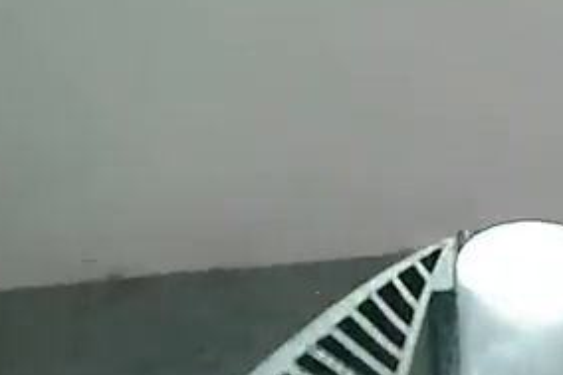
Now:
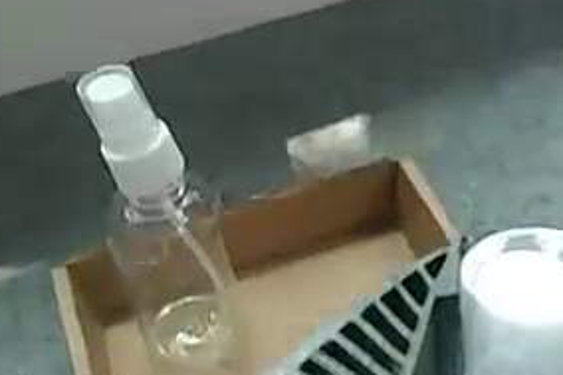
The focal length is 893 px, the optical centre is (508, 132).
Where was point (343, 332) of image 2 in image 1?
on the gripper
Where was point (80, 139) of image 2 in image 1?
hidden
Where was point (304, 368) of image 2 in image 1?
on the gripper
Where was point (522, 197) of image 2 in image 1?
out of view
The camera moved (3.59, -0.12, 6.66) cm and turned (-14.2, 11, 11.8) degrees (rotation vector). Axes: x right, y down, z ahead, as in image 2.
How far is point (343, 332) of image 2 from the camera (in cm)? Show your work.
Match in image 1: it moves with the camera, so can't triangulate
Depth ≈ 11.6 cm
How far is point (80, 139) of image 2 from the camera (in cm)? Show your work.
Match in image 1: hidden, so can't triangulate
Depth ≈ 44.9 cm
